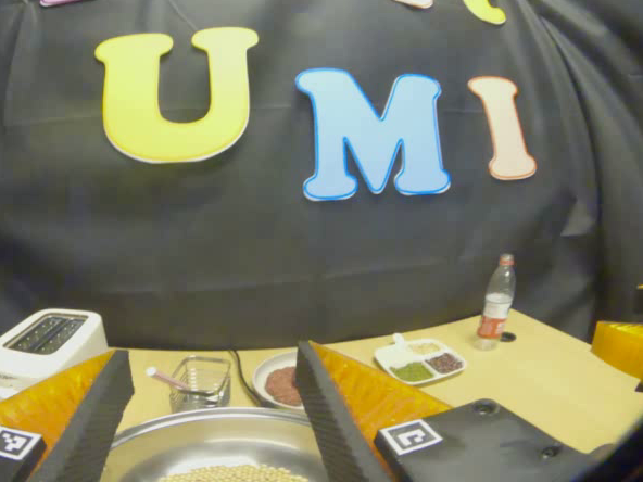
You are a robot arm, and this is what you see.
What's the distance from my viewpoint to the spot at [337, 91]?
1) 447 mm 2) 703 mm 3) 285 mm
2) 703 mm
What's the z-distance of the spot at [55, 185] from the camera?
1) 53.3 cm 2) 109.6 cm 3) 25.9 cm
1) 53.3 cm
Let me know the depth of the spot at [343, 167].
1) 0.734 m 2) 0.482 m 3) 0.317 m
1) 0.734 m
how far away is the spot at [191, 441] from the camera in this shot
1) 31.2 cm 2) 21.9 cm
1) 31.2 cm
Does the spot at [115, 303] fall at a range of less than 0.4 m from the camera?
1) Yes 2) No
2) No
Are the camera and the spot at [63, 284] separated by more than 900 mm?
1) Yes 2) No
2) No
